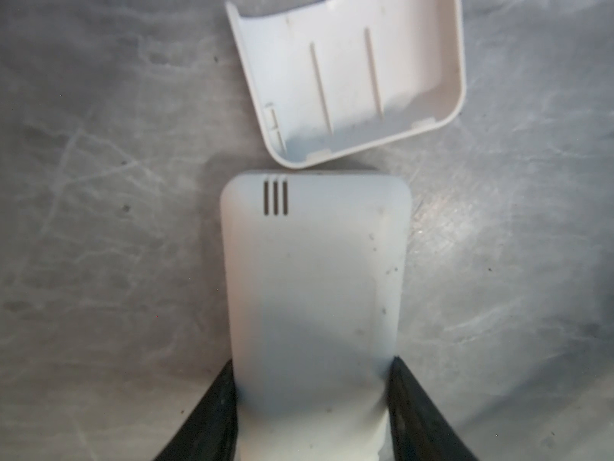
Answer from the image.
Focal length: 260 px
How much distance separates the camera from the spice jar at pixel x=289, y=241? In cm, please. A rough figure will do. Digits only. not in frame
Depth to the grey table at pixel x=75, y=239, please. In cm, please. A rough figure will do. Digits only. 8
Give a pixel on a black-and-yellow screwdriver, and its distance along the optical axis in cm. not visible
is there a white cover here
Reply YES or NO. YES
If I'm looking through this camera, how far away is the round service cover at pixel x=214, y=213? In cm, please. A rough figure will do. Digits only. not in this picture
